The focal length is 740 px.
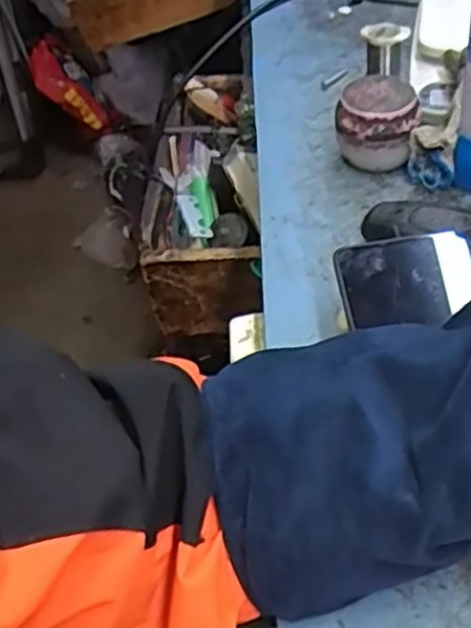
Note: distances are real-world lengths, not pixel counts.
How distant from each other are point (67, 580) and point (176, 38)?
170.7 centimetres

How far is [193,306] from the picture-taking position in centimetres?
68.3

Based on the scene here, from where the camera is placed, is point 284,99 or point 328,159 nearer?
point 328,159

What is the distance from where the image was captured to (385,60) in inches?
22.83

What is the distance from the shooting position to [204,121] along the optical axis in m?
0.769

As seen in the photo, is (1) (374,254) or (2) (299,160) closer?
(1) (374,254)

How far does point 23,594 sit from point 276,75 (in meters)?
0.542

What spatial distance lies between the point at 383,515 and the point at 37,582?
0.126m

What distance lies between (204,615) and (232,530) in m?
0.033

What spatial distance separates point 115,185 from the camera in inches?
70.91

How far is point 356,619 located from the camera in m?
0.331

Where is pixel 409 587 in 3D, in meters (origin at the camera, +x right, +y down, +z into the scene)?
(0.082, 0.128, 0.336)

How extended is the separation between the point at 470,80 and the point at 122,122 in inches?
63.43

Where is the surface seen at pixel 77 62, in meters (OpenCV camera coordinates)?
(-0.397, -0.648, 1.979)

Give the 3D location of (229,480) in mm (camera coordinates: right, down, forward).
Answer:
(-1, 68, 303)

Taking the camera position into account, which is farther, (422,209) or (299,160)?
(299,160)

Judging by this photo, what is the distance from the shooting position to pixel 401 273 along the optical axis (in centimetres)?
41.3

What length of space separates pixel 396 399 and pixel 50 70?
183.5 centimetres

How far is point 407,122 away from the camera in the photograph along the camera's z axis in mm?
515

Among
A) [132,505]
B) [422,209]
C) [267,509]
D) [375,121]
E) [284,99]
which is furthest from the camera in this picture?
[284,99]

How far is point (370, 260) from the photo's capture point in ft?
1.391

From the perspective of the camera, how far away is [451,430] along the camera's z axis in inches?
11.03

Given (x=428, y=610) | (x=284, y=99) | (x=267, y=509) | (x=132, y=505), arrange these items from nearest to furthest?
1. (x=132, y=505)
2. (x=267, y=509)
3. (x=428, y=610)
4. (x=284, y=99)
